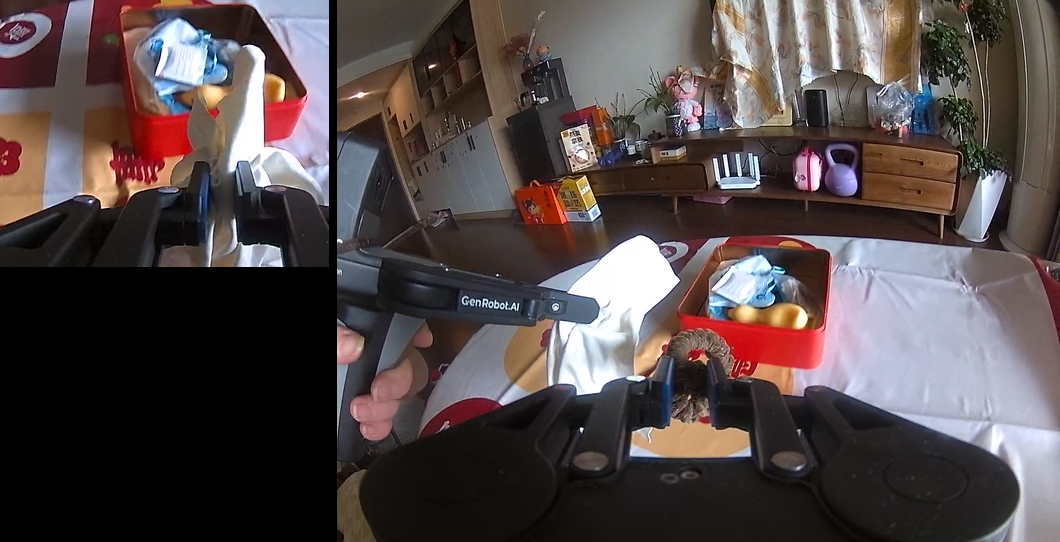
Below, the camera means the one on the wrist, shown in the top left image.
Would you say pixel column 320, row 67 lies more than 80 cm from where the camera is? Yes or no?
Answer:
No
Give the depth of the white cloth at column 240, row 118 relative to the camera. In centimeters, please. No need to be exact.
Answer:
About 14 cm
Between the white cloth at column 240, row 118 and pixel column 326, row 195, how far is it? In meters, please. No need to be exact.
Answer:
About 0.27 m
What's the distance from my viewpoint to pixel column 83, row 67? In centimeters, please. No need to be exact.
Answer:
About 47 cm
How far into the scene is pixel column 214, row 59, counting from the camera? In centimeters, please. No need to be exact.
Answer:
About 42 cm
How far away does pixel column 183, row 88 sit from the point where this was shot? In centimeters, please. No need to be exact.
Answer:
About 39 cm
